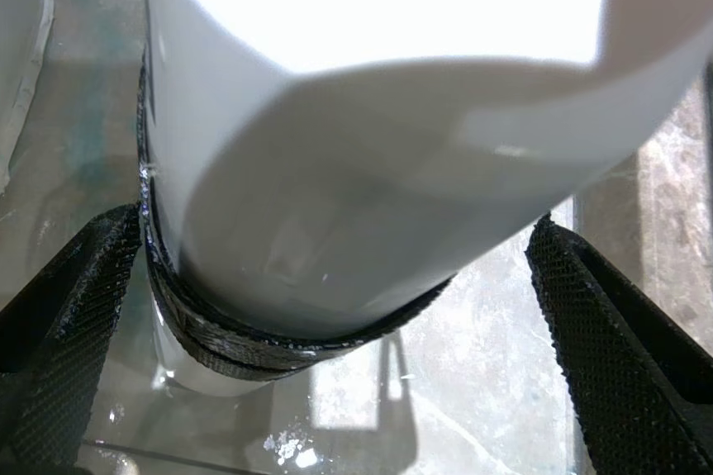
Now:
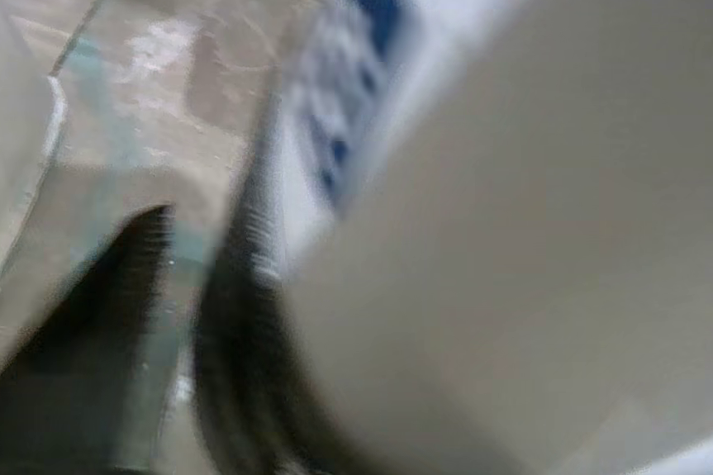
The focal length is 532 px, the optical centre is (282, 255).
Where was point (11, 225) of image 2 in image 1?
[14, 119]
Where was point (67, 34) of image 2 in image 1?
out of view
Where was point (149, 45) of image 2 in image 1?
out of view
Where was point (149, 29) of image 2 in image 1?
out of view
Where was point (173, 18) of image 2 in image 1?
out of view
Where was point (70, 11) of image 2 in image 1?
out of view
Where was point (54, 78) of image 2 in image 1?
out of view
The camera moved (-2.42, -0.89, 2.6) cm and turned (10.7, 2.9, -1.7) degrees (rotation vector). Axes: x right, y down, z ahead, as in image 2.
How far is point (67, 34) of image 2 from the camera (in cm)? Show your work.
In image 1: out of view, so can't triangulate
Estimated depth ≈ 30.9 cm
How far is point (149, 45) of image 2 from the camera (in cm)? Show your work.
In image 1: out of view, so can't triangulate
Estimated depth ≈ 32.3 cm
